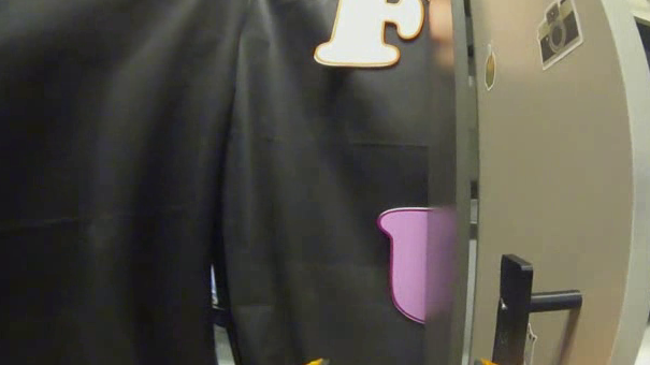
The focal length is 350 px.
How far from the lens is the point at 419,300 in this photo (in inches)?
25.52

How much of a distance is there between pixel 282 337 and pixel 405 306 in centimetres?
28.1

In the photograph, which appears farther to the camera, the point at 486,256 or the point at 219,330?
the point at 219,330

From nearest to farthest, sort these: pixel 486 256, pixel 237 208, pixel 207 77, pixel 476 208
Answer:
1. pixel 486 256
2. pixel 476 208
3. pixel 207 77
4. pixel 237 208

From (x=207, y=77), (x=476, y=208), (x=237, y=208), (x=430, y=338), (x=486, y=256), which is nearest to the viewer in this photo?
(x=486, y=256)

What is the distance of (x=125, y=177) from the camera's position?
416 millimetres

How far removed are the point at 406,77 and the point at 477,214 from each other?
435mm

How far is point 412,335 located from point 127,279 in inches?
22.69

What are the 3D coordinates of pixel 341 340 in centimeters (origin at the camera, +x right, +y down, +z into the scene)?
(2.1, 39.1, 68.1)

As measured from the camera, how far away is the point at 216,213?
0.65m

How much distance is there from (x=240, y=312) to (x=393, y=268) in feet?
1.12

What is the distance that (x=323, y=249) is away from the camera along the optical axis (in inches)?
27.20

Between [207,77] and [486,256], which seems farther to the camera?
[207,77]

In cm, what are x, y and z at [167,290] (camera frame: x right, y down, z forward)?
(-26.3, 18.3, 48.7)

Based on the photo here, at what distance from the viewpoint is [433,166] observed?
1.705ft

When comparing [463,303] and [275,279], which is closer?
[463,303]

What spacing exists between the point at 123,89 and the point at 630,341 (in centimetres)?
55.7

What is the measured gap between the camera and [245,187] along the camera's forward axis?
0.68 m

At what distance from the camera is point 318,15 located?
0.69 metres

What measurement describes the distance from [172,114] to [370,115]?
14.72 inches

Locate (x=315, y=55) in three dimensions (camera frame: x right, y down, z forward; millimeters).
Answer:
(-32, -301, 677)

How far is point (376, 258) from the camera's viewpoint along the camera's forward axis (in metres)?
0.68

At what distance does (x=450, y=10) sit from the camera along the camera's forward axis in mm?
340
